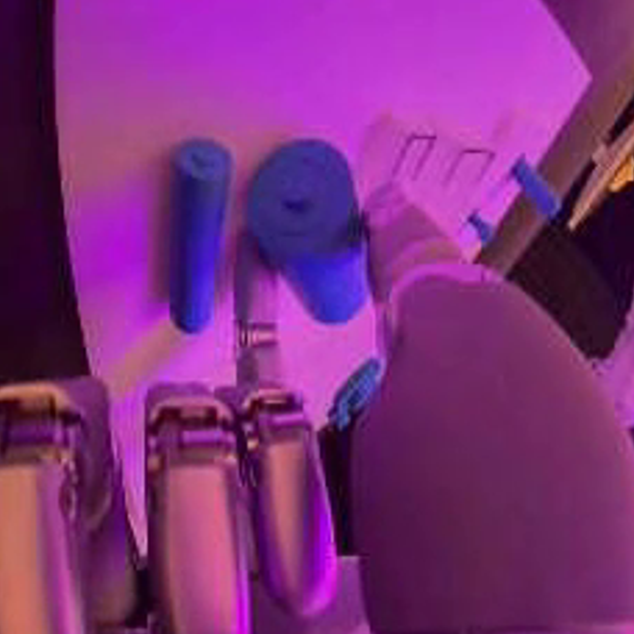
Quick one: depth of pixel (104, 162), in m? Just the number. 0.080
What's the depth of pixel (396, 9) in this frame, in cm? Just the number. 10.5
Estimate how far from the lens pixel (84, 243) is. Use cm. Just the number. 8.9
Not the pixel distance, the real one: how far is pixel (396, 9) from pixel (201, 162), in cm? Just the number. 7.5
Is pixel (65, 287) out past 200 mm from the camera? Nope.
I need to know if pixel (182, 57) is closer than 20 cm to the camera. Yep.
